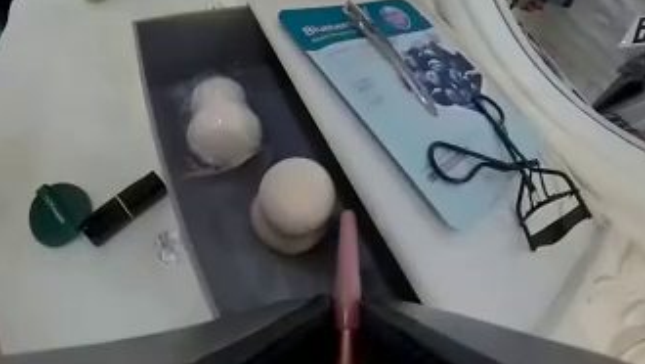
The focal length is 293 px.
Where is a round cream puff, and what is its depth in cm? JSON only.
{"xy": [296, 200], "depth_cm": 12.1}
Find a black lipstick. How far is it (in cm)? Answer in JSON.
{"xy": [127, 208], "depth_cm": 19.7}
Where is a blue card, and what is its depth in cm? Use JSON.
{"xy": [382, 73], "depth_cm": 15.4}
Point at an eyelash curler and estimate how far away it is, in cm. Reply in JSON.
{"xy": [521, 167], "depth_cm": 14.1}
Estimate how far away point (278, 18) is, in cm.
15.7
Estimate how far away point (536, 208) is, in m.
0.12
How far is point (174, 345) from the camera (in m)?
0.06
